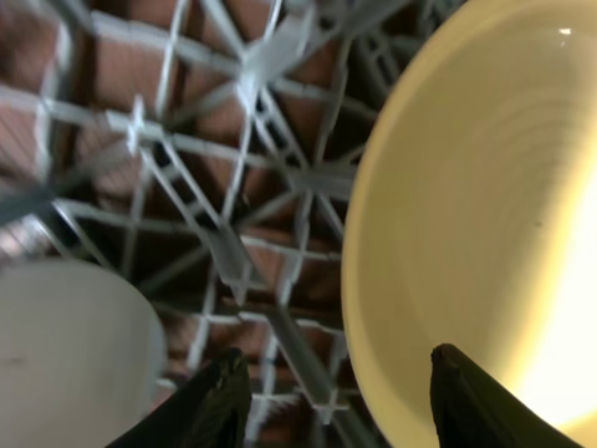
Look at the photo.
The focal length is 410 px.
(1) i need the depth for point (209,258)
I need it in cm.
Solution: 20 centimetres, roughly.
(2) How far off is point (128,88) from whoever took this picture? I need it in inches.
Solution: 7 inches or so.
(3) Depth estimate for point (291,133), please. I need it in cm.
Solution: Estimated at 19 centimetres.
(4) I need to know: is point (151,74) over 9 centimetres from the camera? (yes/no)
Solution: Yes.
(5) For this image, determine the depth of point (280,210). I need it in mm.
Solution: Roughly 202 millimetres.
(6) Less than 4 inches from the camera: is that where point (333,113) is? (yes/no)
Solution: No.
